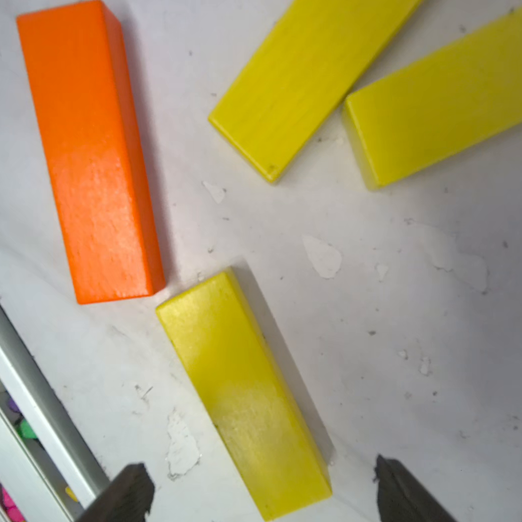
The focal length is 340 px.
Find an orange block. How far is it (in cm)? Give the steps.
Pixel: (91, 152)
Edges: (47, 163), (141, 143)
Span in pixels = √((141 − 47)² + (163 − 143)²) = 96 px
Actual span ≈ 3.2 cm
Depth = focal length × actual span / span in pixels = 340 × 3.2 / 96 = 11.3 cm
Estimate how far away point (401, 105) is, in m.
0.106
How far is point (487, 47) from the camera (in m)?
0.101
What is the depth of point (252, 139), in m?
0.109
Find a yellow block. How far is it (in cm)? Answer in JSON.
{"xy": [241, 391], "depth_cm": 12.4}
